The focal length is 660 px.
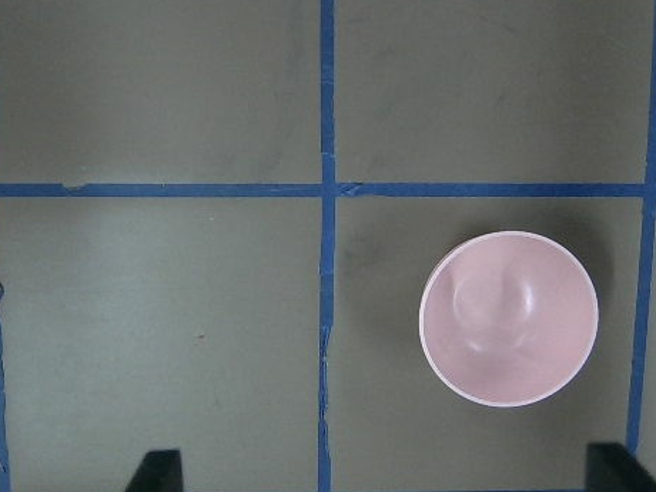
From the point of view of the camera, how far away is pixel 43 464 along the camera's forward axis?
20.14 inches

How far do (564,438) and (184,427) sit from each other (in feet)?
0.961

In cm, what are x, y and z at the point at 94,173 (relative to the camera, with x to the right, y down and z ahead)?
(-16.7, -5.2, 47.3)

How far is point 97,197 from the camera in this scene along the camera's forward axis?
1.562 ft

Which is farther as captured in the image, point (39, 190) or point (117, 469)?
point (117, 469)

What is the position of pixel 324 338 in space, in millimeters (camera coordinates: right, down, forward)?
(-3, 69, 500)

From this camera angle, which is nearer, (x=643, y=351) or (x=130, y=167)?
(x=130, y=167)

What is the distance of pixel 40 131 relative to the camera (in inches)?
18.41

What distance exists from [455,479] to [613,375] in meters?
0.146

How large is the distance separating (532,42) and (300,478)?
1.209ft

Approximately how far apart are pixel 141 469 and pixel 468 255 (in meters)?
0.375

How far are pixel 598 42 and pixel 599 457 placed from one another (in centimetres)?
40.0

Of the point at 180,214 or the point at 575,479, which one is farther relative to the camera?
the point at 575,479

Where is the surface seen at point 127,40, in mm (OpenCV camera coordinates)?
(-140, -143, 458)

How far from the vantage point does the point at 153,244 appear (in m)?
0.483

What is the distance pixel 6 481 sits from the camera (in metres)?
0.513

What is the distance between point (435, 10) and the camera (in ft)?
1.507

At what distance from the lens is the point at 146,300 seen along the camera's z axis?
0.490 meters

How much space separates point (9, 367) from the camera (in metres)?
0.497

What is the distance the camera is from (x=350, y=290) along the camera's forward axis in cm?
49.4

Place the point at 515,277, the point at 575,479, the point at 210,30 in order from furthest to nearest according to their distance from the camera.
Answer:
the point at 575,479 → the point at 515,277 → the point at 210,30

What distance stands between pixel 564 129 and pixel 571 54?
52 millimetres

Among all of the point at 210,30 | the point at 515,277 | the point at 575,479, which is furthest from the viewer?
the point at 575,479
